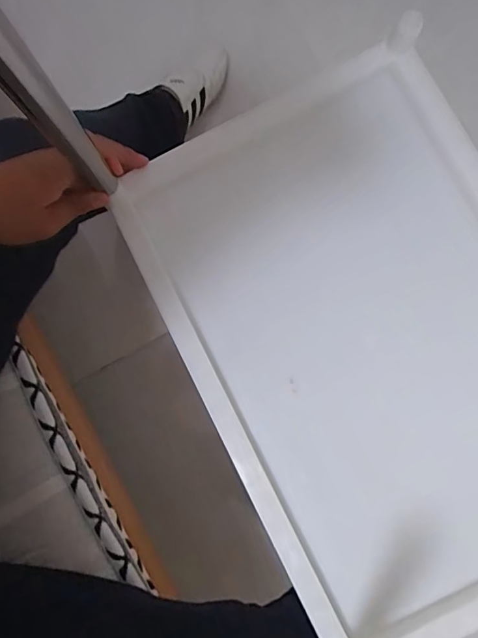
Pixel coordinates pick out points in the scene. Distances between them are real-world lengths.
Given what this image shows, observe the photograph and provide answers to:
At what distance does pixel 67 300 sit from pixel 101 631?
1.986 feet

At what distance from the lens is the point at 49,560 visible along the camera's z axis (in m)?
0.46

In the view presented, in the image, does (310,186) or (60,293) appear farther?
(60,293)

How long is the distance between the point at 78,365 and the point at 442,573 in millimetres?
769

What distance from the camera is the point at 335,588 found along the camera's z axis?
0.41 meters

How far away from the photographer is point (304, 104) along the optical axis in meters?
0.41

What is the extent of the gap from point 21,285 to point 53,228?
0.09 metres

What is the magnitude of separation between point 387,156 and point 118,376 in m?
0.59

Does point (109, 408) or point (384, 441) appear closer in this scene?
point (384, 441)

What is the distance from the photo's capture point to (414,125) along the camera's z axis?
409 mm

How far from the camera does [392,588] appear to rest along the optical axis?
406 mm

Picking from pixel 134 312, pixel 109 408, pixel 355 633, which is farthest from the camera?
pixel 134 312

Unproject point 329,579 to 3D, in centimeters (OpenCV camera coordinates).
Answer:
(7.1, 20.6, 40.9)

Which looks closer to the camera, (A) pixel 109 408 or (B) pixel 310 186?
(B) pixel 310 186

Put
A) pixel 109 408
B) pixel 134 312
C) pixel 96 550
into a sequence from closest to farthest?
pixel 96 550, pixel 109 408, pixel 134 312

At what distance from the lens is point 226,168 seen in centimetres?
41.4

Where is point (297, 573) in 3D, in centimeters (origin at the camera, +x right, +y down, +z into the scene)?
(4.3, 19.4, 39.0)

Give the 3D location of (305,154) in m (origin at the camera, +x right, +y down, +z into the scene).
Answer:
(0.058, -0.145, 0.420)

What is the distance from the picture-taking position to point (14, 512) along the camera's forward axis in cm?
45.4

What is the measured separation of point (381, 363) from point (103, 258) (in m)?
0.55

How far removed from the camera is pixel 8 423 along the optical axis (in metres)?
0.46

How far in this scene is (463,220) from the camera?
41.2 centimetres

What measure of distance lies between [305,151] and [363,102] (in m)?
0.06
